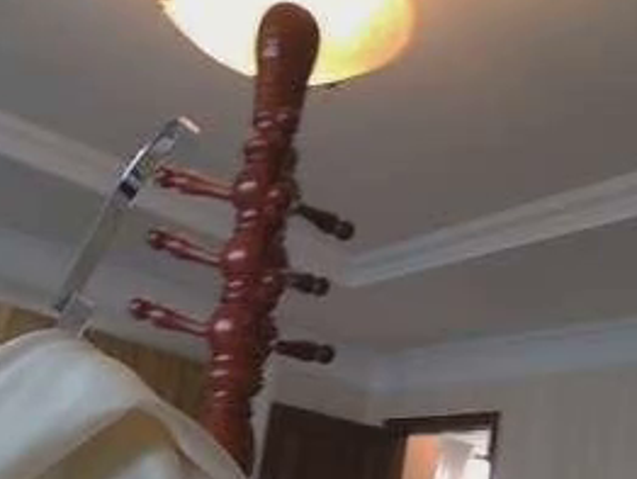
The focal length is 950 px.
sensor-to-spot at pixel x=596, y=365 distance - 4.54 meters
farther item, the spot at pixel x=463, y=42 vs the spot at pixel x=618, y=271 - the spot at pixel x=618, y=271
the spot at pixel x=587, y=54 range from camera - 2.77 meters
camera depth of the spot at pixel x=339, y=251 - 4.58 meters
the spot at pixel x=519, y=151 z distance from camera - 3.37 meters
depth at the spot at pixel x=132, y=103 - 3.51 meters
